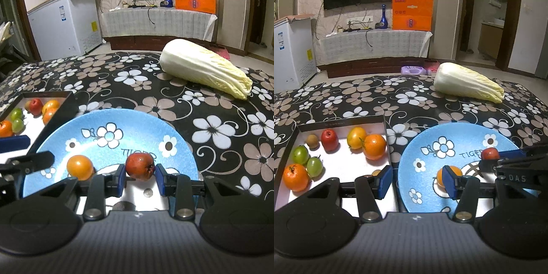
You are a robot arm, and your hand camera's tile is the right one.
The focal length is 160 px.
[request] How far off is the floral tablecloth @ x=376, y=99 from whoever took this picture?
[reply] 15 inches
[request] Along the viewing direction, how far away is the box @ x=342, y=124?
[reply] 10 inches
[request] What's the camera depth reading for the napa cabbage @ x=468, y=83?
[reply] 14 inches
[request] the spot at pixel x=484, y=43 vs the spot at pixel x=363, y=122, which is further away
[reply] The spot at pixel x=484, y=43
